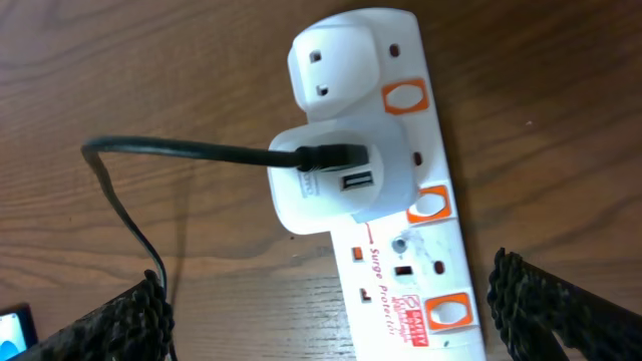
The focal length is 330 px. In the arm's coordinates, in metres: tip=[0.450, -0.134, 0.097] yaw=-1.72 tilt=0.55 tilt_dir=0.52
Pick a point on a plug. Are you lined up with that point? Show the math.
Plug: at (348, 196)
Where the gripper would land: (372, 246)
Error right in the image: about -0.003 m
Error up in the image: about 0.028 m
Image right, in the arm's axes = (cos(yaw), sin(yaw)) = (cos(-1.72), sin(-1.72)) = (-0.149, -0.989)
Image up, in the arm's axes = (-sin(yaw), cos(yaw)) = (0.989, -0.149)
Move = error right * image right + error up * image up = -0.003 * (-0.149, -0.989) + 0.028 * (0.989, -0.149) = (0.028, -0.001) m
Goal = tip + move = (0.450, -0.134) + (0.028, -0.001) = (0.478, -0.135) m
Length of the move = sqrt(0.028^2 + (-0.001)^2) = 0.028 m
Lined up (within 0.02 m)? 0.028 >= 0.02, so no
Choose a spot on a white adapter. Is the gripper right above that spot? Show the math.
White adapter: at (359, 76)
Where the gripper would land: (372, 246)
Error right in the image: about -0.005 m
Error up in the image: about 0.086 m
Image right, in the arm's axes = (cos(yaw), sin(yaw)) = (cos(-1.72), sin(-1.72)) = (-0.149, -0.989)
Image up, in the arm's axes = (-sin(yaw), cos(yaw)) = (0.989, -0.149)
Move = error right * image right + error up * image up = -0.005 * (-0.149, -0.989) + 0.086 * (0.989, -0.149) = (0.086, -0.008) m
Goal = tip + move = (0.450, -0.134) + (0.086, -0.008) = (0.536, -0.142) m
Length of the move = sqrt(0.086^2 + (-0.008)^2) = 0.086 m
Lined up (within 0.02 m)? 0.086 >= 0.02, so no
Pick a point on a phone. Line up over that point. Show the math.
Phone: at (18, 337)
Where the gripper would land: (372, 246)
Error right in the image: about -0.369 m
Error up in the image: about -0.129 m
Image right, in the arm's axes = (cos(yaw), sin(yaw)) = (cos(-1.72), sin(-1.72)) = (-0.149, -0.989)
Image up, in the arm's axes = (-sin(yaw), cos(yaw)) = (0.989, -0.149)
Move = error right * image right + error up * image up = -0.369 * (-0.149, -0.989) + (-0.129) * (0.989, -0.149) = (-0.073, 0.384) m
Goal = tip + move = (0.450, -0.134) + (-0.073, 0.384) = (0.377, 0.250) m
Length of the move = sqrt((-0.073)^2 + 0.384^2) = 0.391 m
Lined up already (within 0.02 m)? 0.391 >= 0.02, so no
